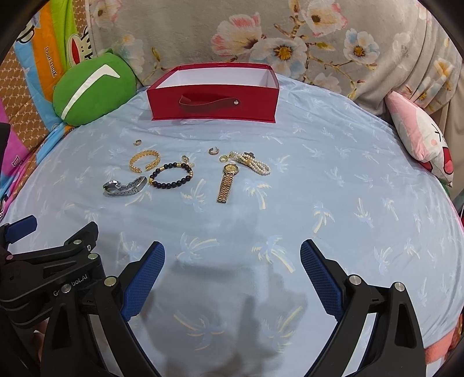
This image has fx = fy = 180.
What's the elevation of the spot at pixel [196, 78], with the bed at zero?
It's 5.7 centimeters up.
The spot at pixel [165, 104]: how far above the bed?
Its height is 4.3 centimeters.
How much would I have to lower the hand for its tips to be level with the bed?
The tips are 6.9 centimeters up.
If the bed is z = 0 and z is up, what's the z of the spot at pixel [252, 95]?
Its height is 6.9 centimeters.
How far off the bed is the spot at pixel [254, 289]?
It's 0.0 centimeters up.
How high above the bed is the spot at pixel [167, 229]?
Its height is 0.0 centimeters.
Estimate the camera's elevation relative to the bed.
The camera is at 19.0 centimeters.
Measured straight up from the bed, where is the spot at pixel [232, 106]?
Its height is 3.7 centimeters.
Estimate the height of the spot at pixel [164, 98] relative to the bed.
It's 6.0 centimeters up.
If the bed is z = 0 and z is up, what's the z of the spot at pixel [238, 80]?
It's 5.1 centimeters up.
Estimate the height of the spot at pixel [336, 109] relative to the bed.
It's 2.3 centimeters up.
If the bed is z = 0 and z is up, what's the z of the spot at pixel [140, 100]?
It's 1.9 centimeters up.
